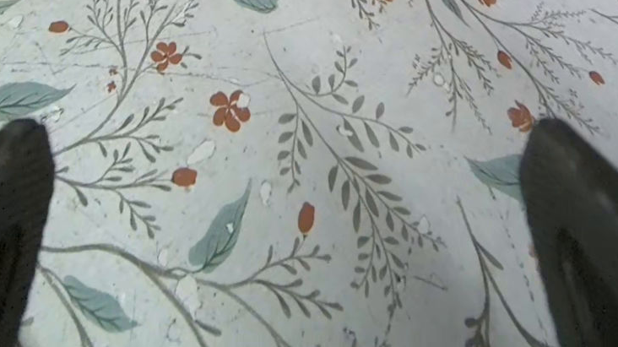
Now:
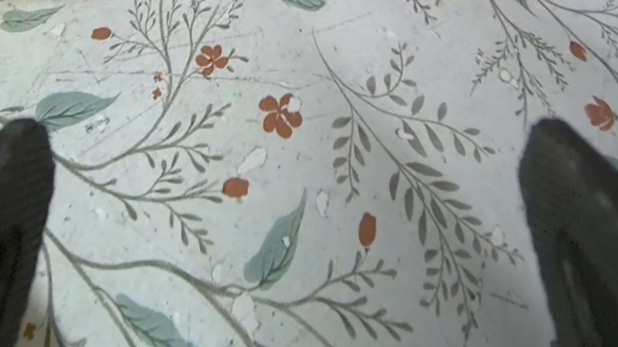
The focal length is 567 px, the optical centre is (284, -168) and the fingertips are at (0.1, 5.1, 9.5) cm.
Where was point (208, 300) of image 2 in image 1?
[153, 281]
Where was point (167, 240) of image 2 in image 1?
[116, 225]
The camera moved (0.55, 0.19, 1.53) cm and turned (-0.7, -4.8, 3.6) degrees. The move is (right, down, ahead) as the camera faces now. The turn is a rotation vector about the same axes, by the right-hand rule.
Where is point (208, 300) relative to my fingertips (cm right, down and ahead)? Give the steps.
Match in image 1: (153, 281)
Lens distortion: small
Corrected for the turn = (153, 281) rotated by (0.7, 4.8, -3.6) degrees = (231, 270)
Disparity in y = 270 - 300 = -30 px
Pixels from centre = 270 - (-168) = 438 px
Depth = (focal length * move down - pixels from centre * move ahead) / disparity = (567 * 0.19 - 438 * 1.53) / (-30) = (107.73 - 670.14) / (-30) = -562.41 / (-30) = 18.7 cm
Right of the camera: about -2.5 cm
Down from the camera: about 14.4 cm
Offset = (right, down, depth) - fingertips = (-2.5, 14.4, 18.7) - (0.1, 5.1, 9.5) = (-2.6, 9.3, 9.2) cm
Between the fingers? no
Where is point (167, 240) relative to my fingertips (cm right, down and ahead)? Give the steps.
Match in image 1: (116, 225)
Lens distortion: small, but non-square pixels can throw off triangulation
Depth: about 20.0 cm
Right of the camera: about -4.2 cm
Down from the camera: about 13.5 cm
Offset = (right, down, depth) - fingertips = (-4.2, 13.5, 20.0) - (0.1, 5.1, 9.5) = (-4.3, 8.4, 10.5) cm
Between the fingers? no
